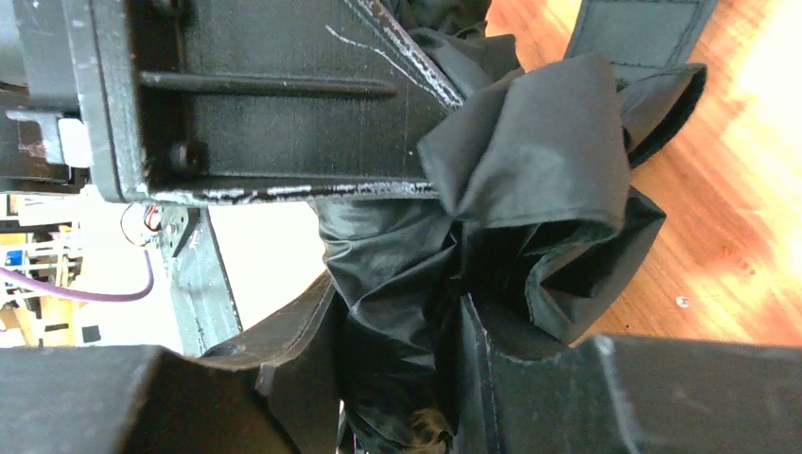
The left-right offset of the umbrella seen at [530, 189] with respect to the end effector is 3.1 cm right.
